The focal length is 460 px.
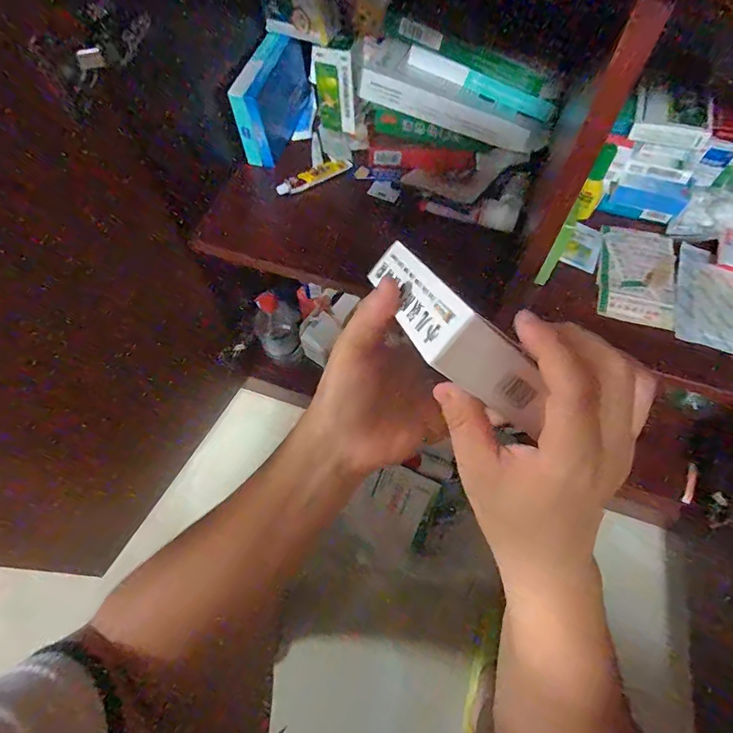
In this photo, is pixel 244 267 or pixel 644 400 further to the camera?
pixel 244 267

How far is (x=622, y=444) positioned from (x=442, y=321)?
0.096 metres

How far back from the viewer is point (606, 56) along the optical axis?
0.471 meters

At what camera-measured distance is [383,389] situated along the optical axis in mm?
275

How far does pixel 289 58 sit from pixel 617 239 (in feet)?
1.564

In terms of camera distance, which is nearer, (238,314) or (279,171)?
(279,171)

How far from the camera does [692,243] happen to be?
0.544m

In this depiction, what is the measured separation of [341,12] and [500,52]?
200mm

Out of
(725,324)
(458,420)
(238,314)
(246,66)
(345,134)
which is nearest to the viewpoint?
(458,420)

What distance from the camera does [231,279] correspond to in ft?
2.286

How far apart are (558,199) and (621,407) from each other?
15.94 inches

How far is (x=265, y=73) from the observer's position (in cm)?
56.9

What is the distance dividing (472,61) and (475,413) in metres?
0.472

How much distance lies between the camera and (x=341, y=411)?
0.901ft

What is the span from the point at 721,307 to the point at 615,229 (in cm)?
14.7

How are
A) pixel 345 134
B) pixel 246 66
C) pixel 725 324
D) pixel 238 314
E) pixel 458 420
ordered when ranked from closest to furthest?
1. pixel 458 420
2. pixel 725 324
3. pixel 246 66
4. pixel 345 134
5. pixel 238 314

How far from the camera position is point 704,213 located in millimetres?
549

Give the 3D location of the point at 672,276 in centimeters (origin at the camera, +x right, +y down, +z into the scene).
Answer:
(35.5, -10.5, 53.0)

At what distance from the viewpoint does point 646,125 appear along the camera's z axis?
49.5 cm

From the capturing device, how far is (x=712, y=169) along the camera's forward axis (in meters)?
0.569

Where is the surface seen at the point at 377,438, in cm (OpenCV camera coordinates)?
(0.6, 4.4, 28.0)

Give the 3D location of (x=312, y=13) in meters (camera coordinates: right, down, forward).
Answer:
(-0.064, -0.419, 0.543)

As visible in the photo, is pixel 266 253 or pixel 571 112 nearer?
pixel 571 112
